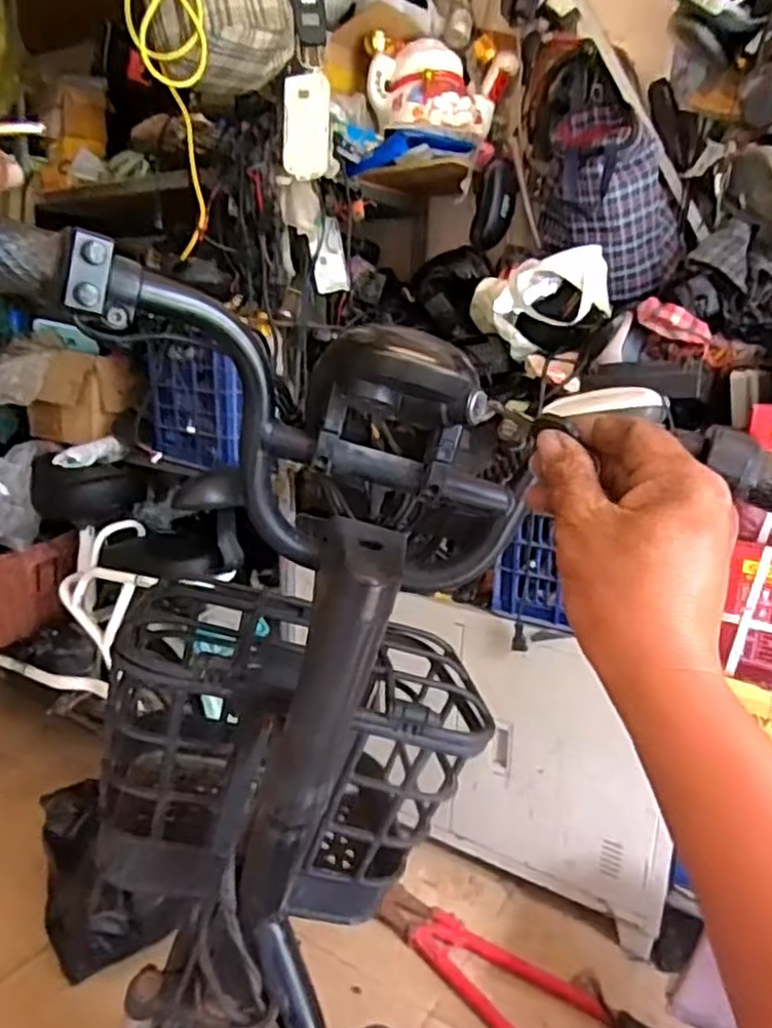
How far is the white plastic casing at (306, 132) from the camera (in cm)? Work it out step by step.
Endpoints: (309, 71), (306, 182)
Actual span ≈ 19.1 cm
Span in the image = √((309 - 306)² + (182 - 71)²) = 111 px
Focal length ≈ 720 px
Depth = focal length × actual span / span in the image = 720 × 19.1 / 111 = 123.9 cm
